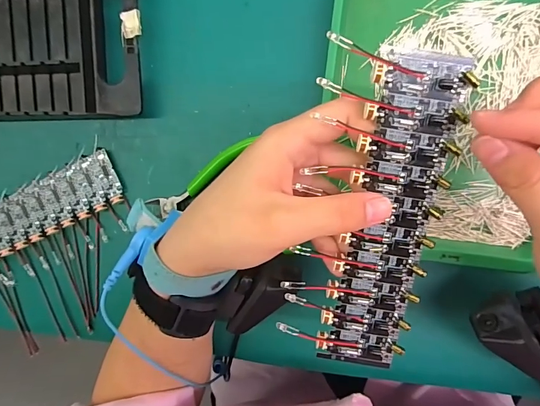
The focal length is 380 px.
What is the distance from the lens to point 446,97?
17.2 cm

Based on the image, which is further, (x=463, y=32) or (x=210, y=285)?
(x=463, y=32)

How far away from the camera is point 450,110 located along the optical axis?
0.568ft

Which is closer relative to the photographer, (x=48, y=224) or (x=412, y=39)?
(x=412, y=39)

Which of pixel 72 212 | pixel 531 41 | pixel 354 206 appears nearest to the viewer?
pixel 354 206

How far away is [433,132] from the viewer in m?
0.18

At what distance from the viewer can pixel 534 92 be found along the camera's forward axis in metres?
0.15

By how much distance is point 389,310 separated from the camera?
7.99 inches

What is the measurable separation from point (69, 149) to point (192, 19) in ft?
0.47

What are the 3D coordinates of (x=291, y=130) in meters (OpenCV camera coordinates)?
(0.010, -0.034, 0.178)

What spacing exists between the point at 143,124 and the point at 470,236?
25.7cm

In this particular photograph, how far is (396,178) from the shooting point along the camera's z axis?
184mm

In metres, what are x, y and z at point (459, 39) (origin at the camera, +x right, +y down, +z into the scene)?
(0.129, -0.111, 0.257)

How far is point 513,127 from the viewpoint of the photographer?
0.492 feet

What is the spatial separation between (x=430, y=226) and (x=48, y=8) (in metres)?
0.33

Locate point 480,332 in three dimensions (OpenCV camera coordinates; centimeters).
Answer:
(12.3, 7.6, 22.1)

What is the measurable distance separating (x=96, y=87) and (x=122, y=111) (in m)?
0.03

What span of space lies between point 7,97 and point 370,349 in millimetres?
329

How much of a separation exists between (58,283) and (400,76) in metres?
0.32

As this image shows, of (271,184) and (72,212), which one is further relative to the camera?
(72,212)

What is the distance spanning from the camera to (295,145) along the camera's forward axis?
0.584 feet

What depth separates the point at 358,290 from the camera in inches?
7.92

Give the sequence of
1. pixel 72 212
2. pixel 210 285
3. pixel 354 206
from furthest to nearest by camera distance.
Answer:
pixel 72 212, pixel 210 285, pixel 354 206
